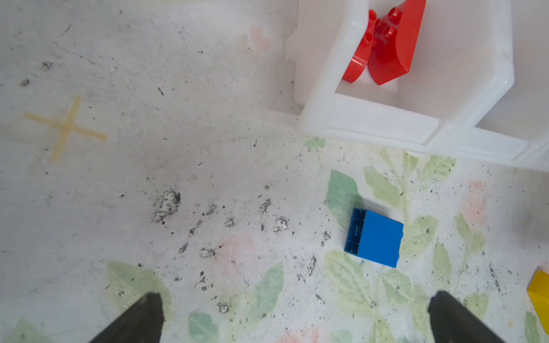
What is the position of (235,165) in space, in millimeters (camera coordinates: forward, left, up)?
(169, 23, 4)

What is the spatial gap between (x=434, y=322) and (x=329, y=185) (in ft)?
0.360

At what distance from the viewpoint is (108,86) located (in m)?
0.147

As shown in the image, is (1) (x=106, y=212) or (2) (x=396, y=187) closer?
(1) (x=106, y=212)

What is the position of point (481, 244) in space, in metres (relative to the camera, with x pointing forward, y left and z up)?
(0.257, -0.205, -0.067)

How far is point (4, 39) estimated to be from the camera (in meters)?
0.133

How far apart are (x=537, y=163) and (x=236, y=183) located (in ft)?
0.904

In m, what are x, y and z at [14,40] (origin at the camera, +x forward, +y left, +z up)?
(0.134, 0.118, 0.057)

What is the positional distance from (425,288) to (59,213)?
0.254 metres

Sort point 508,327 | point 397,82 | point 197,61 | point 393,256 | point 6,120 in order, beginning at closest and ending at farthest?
point 6,120
point 197,61
point 393,256
point 397,82
point 508,327

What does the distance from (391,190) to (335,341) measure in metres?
0.111

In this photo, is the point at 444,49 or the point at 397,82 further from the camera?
the point at 397,82

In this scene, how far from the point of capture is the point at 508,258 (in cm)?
27.4

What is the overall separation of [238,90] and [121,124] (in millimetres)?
66

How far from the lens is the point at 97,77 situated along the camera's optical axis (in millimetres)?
146

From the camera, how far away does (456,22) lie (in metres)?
0.171

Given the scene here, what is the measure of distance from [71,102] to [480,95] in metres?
0.230

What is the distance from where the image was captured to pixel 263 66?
178 mm

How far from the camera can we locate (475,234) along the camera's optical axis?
0.834 ft

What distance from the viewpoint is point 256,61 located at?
17.7cm

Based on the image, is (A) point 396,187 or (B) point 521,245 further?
(B) point 521,245

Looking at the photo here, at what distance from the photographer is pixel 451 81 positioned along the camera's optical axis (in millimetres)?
172

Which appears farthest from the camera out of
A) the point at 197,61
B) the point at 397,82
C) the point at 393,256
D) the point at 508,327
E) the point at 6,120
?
the point at 508,327
